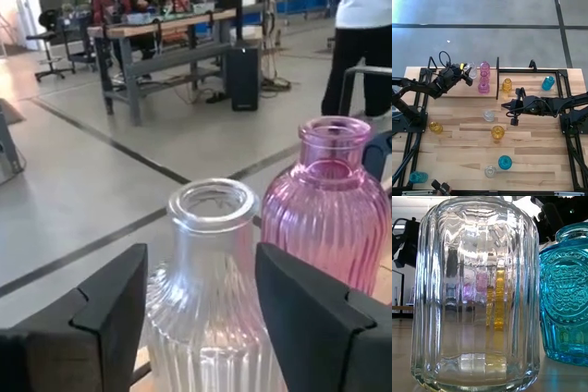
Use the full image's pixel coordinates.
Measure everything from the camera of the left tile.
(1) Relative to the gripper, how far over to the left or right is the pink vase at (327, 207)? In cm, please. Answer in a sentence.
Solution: The lateral shift required before the jaws line up with the pink vase at (327, 207) is 6.0 centimeters to the right.
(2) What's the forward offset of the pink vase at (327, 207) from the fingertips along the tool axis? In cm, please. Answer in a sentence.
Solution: The approach-axis offset between the TCP and the pink vase at (327, 207) is 5.4 centimeters.
